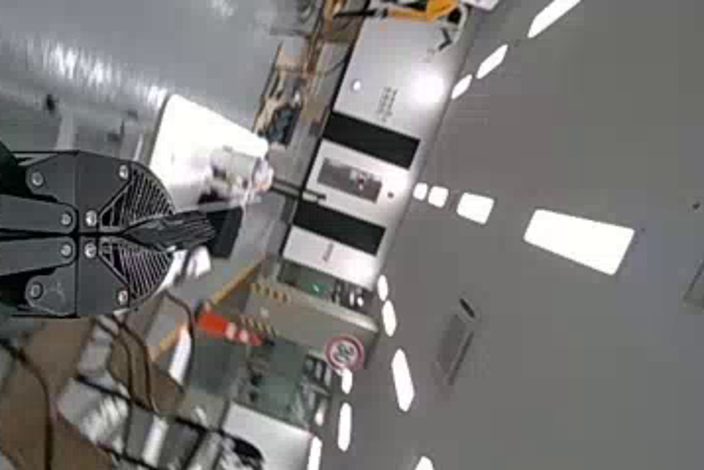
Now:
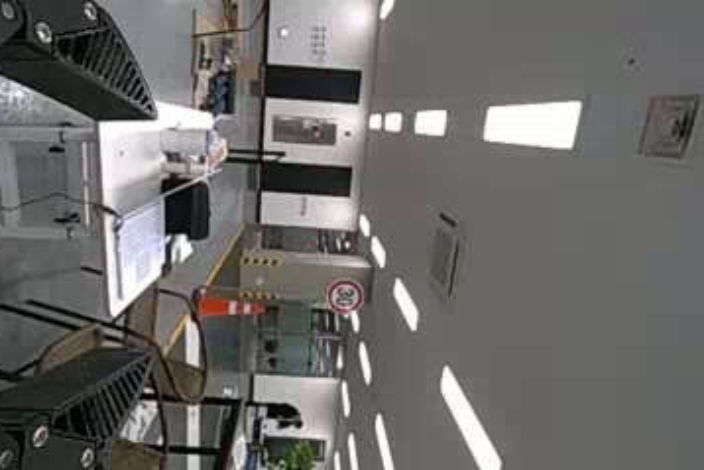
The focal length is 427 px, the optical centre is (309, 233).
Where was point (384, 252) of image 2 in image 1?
[395, 320]
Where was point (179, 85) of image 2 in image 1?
[246, 107]
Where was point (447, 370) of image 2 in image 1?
[426, 460]
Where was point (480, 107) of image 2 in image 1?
[528, 207]
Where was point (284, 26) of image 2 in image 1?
[358, 80]
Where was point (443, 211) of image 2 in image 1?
[465, 298]
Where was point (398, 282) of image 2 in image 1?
[399, 354]
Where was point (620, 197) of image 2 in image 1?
[654, 339]
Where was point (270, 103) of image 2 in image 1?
[325, 146]
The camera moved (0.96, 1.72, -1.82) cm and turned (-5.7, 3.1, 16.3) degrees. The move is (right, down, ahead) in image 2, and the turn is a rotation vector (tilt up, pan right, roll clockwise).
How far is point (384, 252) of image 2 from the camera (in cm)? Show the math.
Same point in image 1: (395, 320)
Lens distortion: small
Corrected for the turn = (395, 320) rotated by (5.7, -3.1, -16.3) degrees = (385, 253)
Shift in x = 385 - 384 = 1 px, too small to triangulate
Estimated depth ≈ 704.3 cm
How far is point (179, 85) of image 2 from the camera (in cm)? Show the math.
Same point in image 1: (246, 107)
Lens distortion: small
Corrected for the turn = (246, 107) rotated by (5.7, -3.1, -16.3) degrees = (179, 86)
Shift in y = 86 - 85 = 1 px, too small to triangulate
Estimated depth ≈ 384.0 cm
